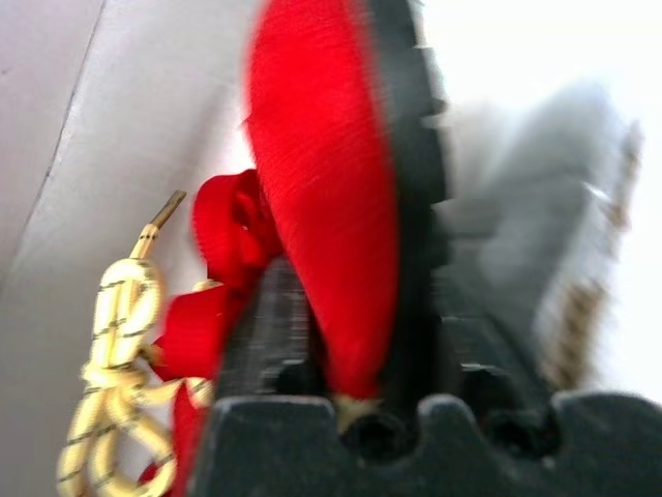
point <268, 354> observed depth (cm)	6
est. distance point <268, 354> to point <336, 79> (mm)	43
